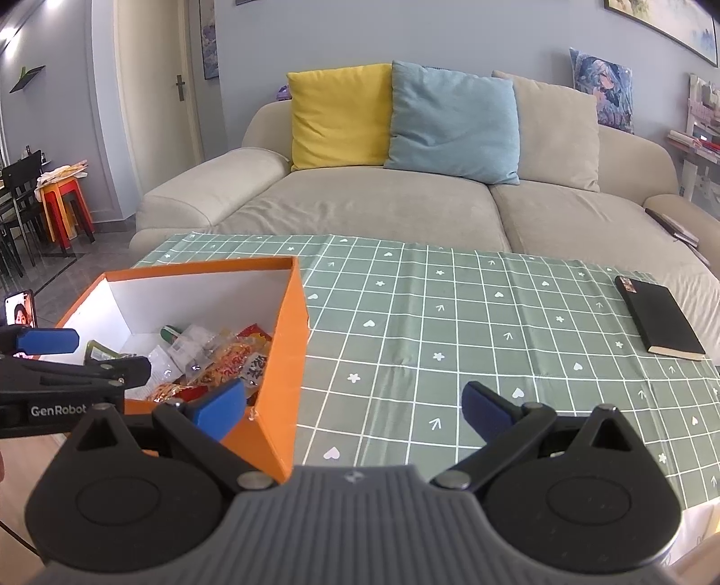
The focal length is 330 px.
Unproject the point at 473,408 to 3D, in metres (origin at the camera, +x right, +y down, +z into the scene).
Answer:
(0.044, 0.039, 0.115)

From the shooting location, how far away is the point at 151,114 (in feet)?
6.387

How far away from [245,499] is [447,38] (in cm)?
155.2

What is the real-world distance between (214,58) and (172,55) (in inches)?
15.84

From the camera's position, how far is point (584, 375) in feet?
1.137

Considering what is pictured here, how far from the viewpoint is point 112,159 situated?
66.38 inches

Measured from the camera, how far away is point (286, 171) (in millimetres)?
1208

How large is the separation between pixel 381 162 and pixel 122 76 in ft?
6.799

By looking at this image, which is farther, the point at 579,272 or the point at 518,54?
the point at 518,54

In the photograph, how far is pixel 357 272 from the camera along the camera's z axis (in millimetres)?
557

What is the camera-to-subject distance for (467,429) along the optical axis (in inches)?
12.24

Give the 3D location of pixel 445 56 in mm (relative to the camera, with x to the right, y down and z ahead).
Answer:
(373, -1020, 1088)

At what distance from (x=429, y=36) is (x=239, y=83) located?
36.26 inches

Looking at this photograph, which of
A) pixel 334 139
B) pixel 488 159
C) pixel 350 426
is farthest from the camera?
pixel 334 139

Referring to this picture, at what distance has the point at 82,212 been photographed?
178.8 cm

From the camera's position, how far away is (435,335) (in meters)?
0.428

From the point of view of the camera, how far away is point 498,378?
1.186 ft

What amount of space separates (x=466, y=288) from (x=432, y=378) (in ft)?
0.651

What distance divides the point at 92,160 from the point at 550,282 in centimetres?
266.2

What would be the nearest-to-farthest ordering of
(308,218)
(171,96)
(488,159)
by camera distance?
(308,218) → (488,159) → (171,96)

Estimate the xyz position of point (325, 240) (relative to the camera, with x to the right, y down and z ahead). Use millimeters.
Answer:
(-61, -125, 666)

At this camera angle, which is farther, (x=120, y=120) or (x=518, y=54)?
(x=120, y=120)

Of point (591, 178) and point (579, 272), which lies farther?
point (591, 178)
